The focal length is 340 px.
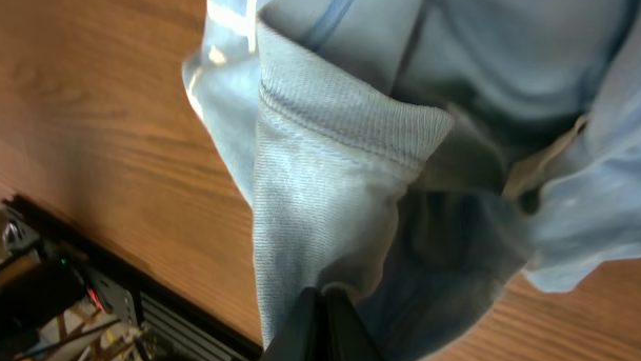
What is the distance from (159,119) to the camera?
10.71 inches

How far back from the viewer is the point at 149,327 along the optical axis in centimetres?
40.3

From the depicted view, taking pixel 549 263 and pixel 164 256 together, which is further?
pixel 164 256

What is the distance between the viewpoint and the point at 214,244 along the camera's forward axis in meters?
0.311

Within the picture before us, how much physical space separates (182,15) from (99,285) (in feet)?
1.105

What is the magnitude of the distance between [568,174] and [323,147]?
4.14 inches

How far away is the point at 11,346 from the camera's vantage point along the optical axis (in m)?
0.339

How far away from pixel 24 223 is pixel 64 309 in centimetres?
12.5

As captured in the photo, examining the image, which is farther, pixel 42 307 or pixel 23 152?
pixel 23 152

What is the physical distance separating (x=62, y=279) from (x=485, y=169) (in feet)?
1.471

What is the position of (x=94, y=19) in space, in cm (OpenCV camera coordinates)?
(-17.1, -12.2, 25.7)

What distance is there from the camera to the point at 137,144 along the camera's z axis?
29.9 cm

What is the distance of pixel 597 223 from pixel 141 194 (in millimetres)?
345

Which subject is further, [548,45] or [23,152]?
[23,152]

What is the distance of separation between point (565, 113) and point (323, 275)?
0.123m

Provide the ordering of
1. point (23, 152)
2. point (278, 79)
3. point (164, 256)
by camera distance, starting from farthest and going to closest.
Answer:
point (23, 152), point (164, 256), point (278, 79)

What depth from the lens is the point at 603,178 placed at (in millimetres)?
132

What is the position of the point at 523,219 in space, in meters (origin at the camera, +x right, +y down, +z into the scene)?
(0.092, 0.018, 0.153)

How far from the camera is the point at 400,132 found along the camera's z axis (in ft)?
0.344

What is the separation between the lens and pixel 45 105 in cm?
33.9

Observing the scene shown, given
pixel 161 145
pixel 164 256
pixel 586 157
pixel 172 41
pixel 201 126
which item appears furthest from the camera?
pixel 164 256

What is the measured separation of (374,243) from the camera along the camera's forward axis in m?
0.104

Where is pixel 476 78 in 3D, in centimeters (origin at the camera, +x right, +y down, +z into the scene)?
(6.8, -4.5, 14.9)
